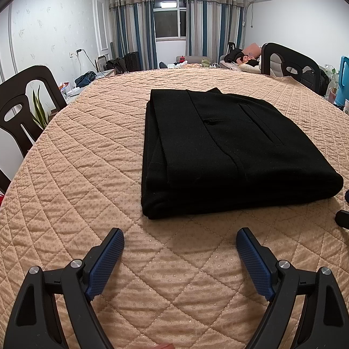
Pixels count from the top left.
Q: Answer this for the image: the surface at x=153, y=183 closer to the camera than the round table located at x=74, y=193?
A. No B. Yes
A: B.
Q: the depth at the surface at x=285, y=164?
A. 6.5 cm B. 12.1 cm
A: B.
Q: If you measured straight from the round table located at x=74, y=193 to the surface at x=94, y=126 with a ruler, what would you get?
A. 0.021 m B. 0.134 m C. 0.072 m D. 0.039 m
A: B.
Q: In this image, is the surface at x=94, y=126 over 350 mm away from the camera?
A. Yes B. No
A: B.
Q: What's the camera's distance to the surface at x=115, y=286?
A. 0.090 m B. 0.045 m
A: A.
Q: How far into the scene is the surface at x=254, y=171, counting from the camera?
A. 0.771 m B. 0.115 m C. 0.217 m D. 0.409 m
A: B.
